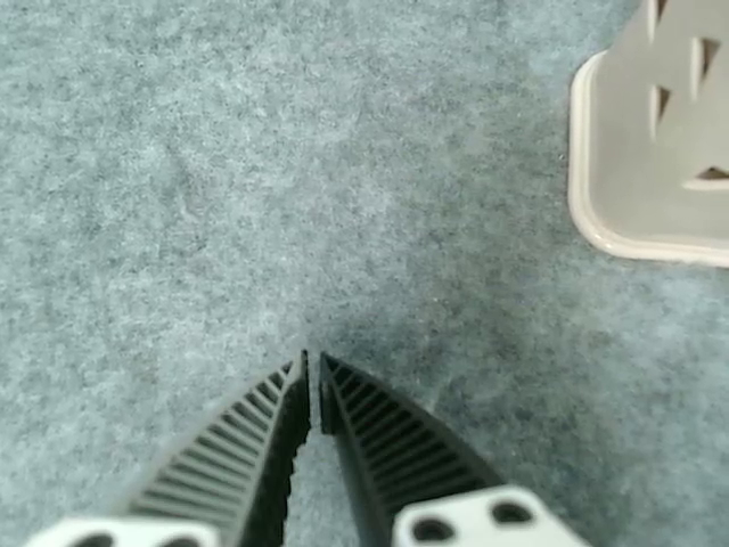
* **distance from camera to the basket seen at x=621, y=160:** 5.2 in
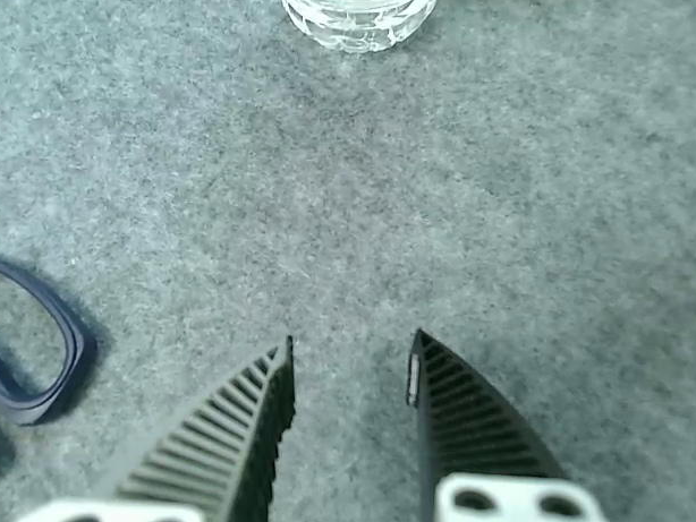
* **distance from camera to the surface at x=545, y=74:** 7.0 in
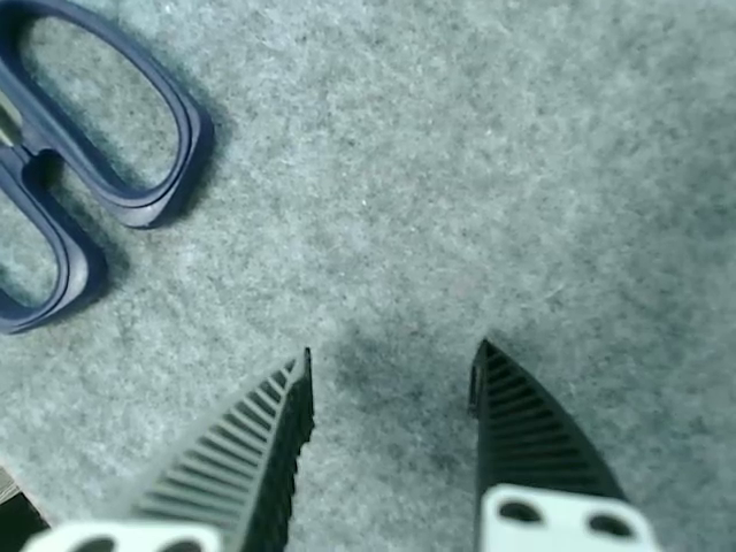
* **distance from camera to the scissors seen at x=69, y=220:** 4.9 in
